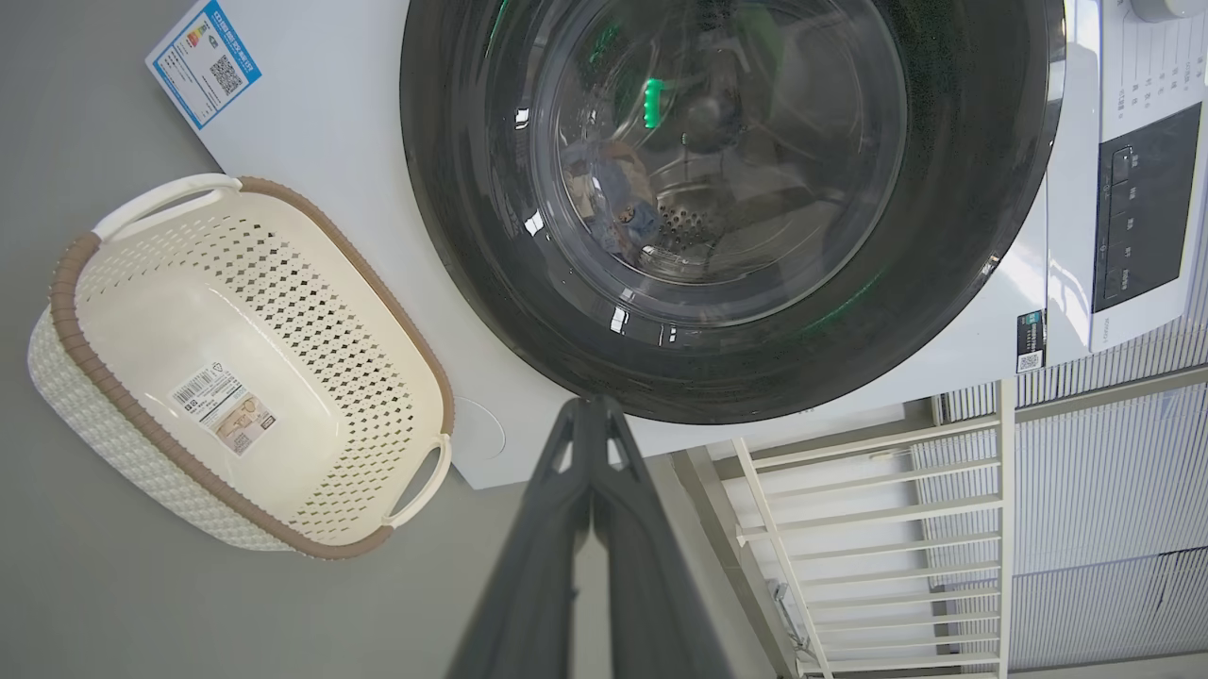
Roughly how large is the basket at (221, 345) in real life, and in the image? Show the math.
True span: about 28.1 cm
Edge pixels: (102, 220), (394, 528)
Span in the image = sqrt((394 - 102)^2 + (528 - 220)^2) = 424 px
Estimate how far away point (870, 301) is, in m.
0.36
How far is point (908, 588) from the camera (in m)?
1.38
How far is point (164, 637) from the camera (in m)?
0.32
